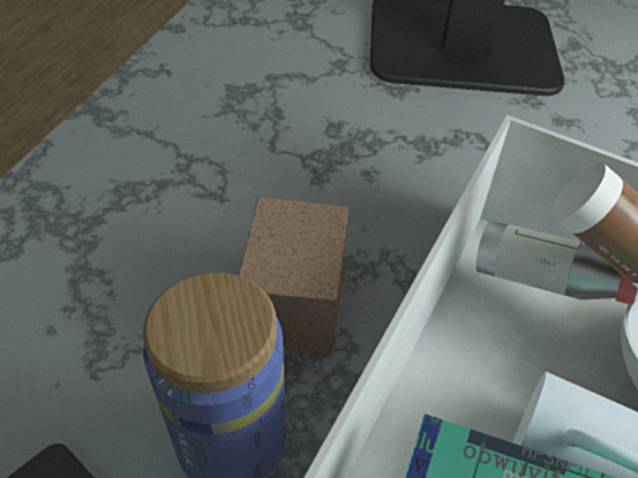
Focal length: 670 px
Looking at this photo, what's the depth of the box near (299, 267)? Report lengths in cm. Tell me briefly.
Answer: 47.3 centimeters from the camera.
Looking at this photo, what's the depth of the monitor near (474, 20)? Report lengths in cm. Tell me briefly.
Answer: 72.0 centimeters from the camera.
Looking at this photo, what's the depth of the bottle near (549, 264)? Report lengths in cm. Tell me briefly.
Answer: 48.0 centimeters from the camera.
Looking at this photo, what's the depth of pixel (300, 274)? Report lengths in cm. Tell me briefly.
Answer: 46.9 centimeters from the camera.
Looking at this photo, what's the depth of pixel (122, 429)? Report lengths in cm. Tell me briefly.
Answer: 47.6 centimeters from the camera.
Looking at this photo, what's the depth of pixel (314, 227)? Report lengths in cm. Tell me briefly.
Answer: 49.7 centimeters from the camera.
